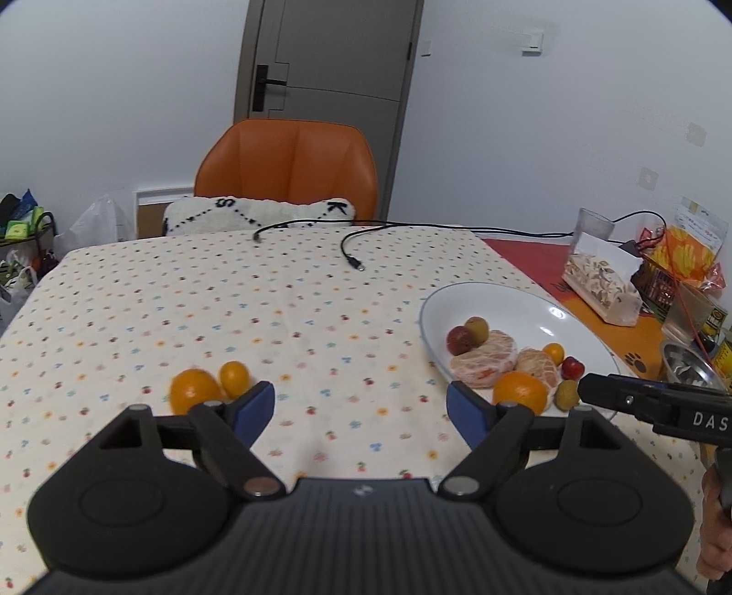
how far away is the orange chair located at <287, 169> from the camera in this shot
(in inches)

33.1 inches.

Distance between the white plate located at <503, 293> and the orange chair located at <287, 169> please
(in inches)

27.4 inches.

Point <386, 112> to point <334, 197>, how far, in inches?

42.6 inches.

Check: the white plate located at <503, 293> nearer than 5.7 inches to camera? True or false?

False.

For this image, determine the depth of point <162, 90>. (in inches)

44.2 inches.

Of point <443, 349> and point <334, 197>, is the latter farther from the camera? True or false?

True.

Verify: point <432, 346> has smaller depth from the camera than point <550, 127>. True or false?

True.

